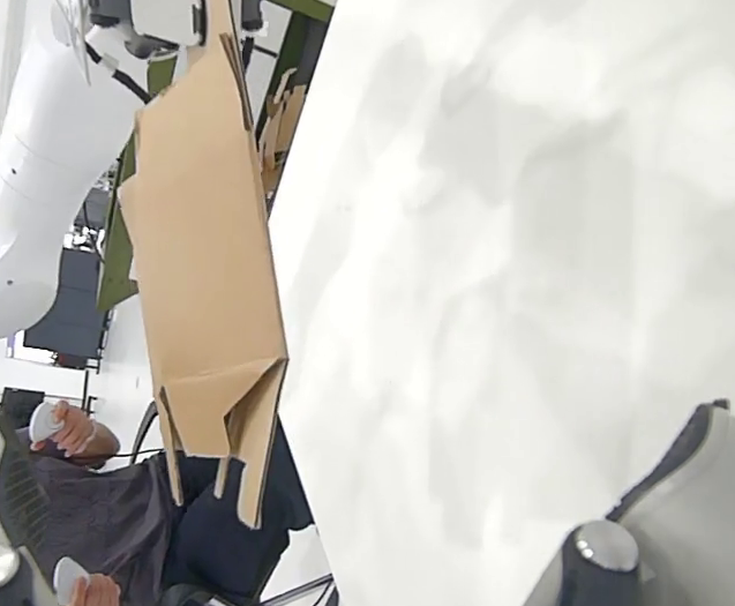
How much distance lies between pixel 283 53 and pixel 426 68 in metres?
0.967

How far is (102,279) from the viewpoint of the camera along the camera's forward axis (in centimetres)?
112.7

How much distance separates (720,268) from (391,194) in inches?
11.88

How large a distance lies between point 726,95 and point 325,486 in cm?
42.8

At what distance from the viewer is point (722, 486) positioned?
78 millimetres

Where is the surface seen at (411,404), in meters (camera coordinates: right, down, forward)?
(0.031, 0.077, 0.423)

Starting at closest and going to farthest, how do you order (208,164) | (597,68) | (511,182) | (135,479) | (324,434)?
1. (208,164)
2. (597,68)
3. (511,182)
4. (324,434)
5. (135,479)

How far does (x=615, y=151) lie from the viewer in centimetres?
30.0

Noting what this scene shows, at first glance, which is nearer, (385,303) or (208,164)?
(208,164)

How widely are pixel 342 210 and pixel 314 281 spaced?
8.7cm

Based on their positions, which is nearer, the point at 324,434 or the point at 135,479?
the point at 324,434

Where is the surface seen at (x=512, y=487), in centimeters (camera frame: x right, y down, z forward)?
(8.4, 10.7, 31.7)

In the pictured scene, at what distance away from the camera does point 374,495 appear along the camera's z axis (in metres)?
0.444

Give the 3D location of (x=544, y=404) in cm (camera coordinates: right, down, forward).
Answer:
(9.7, 5.5, 30.9)

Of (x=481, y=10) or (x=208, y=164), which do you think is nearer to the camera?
(x=208, y=164)

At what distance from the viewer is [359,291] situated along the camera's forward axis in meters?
0.525

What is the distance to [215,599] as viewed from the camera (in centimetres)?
87.9

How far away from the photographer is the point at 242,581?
2.961ft

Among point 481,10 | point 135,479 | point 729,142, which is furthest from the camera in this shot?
point 135,479

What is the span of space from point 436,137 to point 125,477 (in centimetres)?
90.6

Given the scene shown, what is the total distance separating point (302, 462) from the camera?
579 millimetres

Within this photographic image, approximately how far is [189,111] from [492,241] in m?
0.214

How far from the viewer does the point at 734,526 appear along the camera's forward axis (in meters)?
0.075
